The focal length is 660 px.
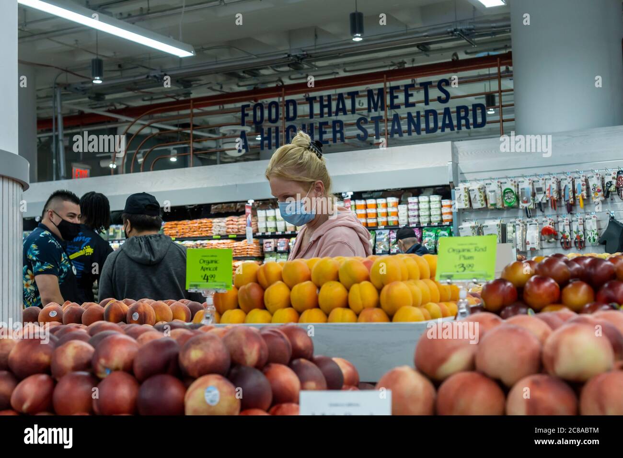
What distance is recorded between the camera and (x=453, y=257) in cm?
171

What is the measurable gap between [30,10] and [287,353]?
1082 cm

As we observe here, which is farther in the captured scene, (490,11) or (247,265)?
(490,11)

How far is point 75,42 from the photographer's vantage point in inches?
460

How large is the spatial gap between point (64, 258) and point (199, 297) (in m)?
1.02

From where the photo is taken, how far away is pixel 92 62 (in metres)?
10.9

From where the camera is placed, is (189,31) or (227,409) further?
(189,31)

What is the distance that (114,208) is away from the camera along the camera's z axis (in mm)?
9438

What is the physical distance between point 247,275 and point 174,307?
0.51 meters

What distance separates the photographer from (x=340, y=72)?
13.5 meters

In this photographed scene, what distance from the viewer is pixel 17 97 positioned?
237 centimetres

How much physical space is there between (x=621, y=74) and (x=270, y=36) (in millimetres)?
6591

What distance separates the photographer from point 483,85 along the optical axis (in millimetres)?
15219

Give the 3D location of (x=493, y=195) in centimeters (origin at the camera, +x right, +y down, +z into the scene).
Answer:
(184, -34, 662)

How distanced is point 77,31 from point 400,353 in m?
10.8

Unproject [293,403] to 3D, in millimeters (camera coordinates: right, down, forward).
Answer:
(-32, 301, 1131)

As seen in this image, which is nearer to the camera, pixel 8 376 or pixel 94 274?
pixel 8 376

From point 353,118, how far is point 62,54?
7.10 m

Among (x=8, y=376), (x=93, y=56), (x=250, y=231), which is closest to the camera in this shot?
(x=8, y=376)

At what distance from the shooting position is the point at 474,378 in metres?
0.96

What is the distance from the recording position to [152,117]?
1580cm

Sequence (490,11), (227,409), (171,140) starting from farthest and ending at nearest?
(171,140) > (490,11) > (227,409)

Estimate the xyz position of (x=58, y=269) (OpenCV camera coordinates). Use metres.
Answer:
(-1.52, 0.25, 3.92)
